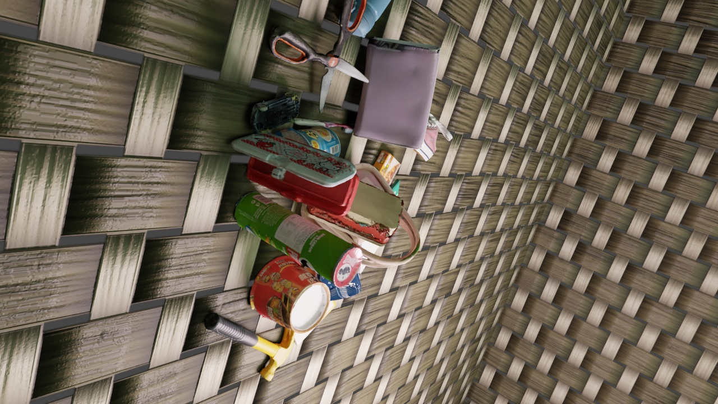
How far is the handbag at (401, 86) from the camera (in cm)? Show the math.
Opposite edges: (405, 41), (388, 144)
Actual size parallel to the image plane ≈ 20.7 cm
Size in pixels = √((405 − 388)² + (144 − 41)²) = 104 px
Focal length ≈ 510 px
Depth = focal length × actual size ÷ size in pixels = 510 × 20.7 ÷ 104 = 101.5 cm
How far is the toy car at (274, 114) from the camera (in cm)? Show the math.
Opposite edges: (250, 121), (300, 104)
Actual size parallel to the image plane ≈ 8.8 cm
Size in pixels = √((300 − 250)² + (121 − 104)²) = 53 px
Depth = focal length × actual size ÷ size in pixels = 510 × 8.8 ÷ 53 = 84.7 cm
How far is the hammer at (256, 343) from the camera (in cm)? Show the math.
Opposite edges: (205, 316), (273, 375)
Actual size parallel to the image plane ≈ 18.5 cm
Size in pixels = √((273 − 205)² + (375 − 316)²) = 90 px
Depth = focal length × actual size ÷ size in pixels = 510 × 18.5 ÷ 90 = 104.8 cm
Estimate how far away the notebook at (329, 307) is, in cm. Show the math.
Opposite edges: (308, 268), (295, 343)
Actual size parallel to the image plane ≈ 17.5 cm
Size in pixels = √((308 − 295)² + (343 − 268)²) = 76 px
Depth = focal length × actual size ÷ size in pixels = 510 × 17.5 ÷ 76 = 117.4 cm
